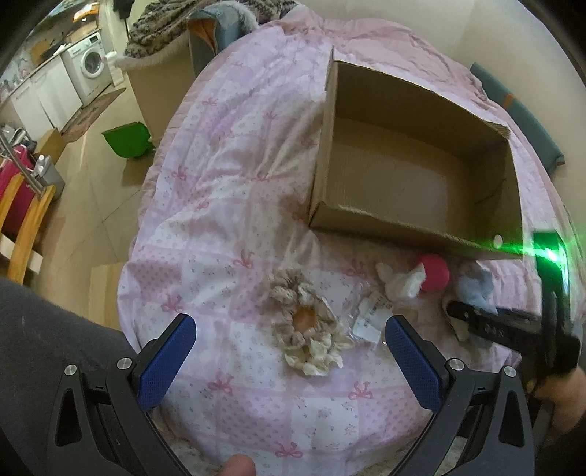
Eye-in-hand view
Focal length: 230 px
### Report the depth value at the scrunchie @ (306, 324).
About 19.1 centimetres from the camera.

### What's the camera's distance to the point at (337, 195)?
Close to 27.4 centimetres.

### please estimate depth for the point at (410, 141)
About 28.7 centimetres from the camera.

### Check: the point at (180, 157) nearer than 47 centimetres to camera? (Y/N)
Y

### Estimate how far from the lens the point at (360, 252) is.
Around 25.1 centimetres.

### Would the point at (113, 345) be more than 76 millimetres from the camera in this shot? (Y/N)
Y

